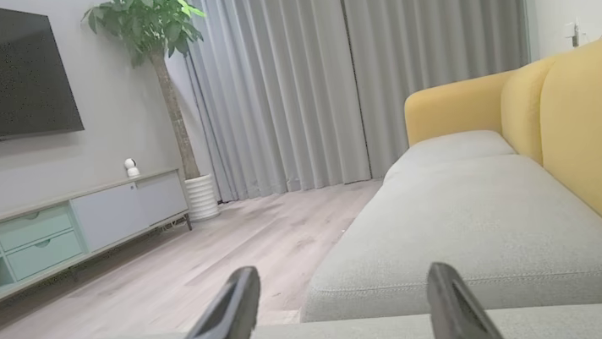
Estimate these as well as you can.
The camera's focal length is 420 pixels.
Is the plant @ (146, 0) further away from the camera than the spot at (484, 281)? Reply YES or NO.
YES.

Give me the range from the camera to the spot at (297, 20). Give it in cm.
Roughly 396.0 cm.

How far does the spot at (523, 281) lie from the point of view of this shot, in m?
Roughly 0.576 m.

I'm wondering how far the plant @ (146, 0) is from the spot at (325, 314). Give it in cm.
Roughly 332.5 cm.

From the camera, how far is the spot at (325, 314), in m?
Roughly 0.686 m.

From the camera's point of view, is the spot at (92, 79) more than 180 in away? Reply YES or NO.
NO.

